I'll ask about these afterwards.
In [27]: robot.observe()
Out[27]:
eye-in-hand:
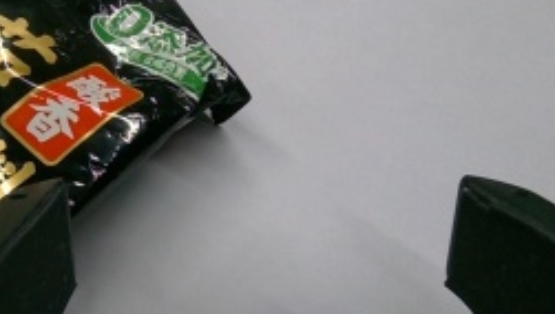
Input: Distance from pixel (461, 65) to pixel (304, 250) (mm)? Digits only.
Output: 128
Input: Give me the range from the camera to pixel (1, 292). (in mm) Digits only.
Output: 57
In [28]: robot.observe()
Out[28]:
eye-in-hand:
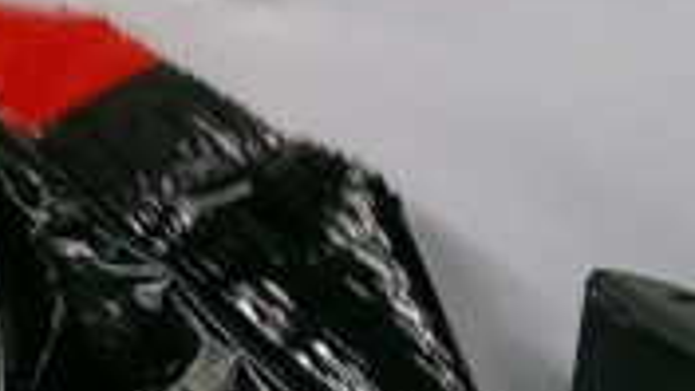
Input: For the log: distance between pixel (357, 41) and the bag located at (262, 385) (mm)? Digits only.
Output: 83
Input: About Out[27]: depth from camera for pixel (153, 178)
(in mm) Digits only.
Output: 141
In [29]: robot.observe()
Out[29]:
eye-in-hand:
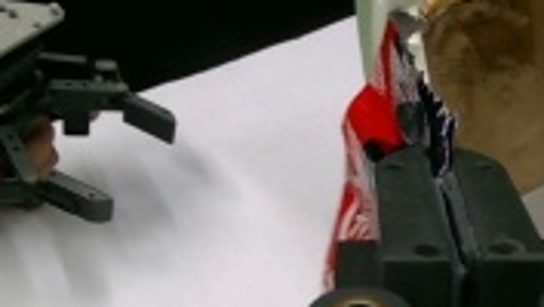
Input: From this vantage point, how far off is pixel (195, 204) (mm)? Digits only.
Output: 475
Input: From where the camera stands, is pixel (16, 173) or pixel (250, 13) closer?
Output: pixel (16, 173)
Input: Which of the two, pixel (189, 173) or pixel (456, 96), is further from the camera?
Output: pixel (189, 173)
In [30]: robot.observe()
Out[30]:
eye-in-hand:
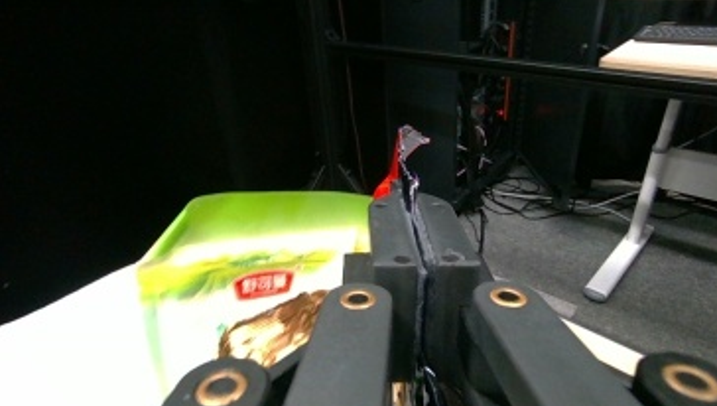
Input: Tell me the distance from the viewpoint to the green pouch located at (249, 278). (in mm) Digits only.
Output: 284
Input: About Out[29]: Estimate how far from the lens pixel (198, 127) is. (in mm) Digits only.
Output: 567
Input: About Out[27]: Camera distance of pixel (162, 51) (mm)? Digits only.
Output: 129
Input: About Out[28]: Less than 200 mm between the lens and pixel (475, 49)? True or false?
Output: True
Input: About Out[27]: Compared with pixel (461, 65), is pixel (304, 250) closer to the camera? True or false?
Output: True
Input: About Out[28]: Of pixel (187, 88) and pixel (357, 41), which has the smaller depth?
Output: pixel (187, 88)
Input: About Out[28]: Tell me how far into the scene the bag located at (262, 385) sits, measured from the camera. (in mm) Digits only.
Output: 83
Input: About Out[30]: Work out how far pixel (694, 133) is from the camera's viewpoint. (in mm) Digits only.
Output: 1482
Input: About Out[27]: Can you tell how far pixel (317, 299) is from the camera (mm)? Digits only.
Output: 129
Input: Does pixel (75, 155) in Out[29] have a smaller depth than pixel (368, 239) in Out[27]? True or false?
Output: False
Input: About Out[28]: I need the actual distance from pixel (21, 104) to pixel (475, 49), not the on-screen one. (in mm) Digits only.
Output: 73
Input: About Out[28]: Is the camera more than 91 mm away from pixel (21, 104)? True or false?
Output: True
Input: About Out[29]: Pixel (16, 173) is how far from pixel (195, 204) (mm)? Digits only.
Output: 114
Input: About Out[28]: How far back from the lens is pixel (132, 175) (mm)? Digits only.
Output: 106
